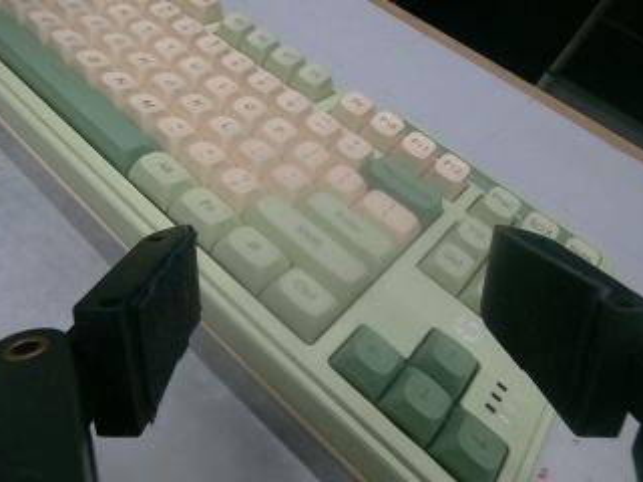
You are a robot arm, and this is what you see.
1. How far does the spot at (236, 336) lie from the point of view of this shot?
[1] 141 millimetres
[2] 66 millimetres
1
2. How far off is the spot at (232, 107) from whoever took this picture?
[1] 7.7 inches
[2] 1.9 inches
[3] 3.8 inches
1
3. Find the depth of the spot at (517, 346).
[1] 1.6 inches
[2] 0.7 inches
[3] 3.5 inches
3
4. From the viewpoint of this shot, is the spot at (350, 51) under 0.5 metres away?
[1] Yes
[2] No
1
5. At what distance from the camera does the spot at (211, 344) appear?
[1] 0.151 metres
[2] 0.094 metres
1
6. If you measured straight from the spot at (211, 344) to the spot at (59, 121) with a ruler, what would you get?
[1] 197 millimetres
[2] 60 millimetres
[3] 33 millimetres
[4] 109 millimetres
4
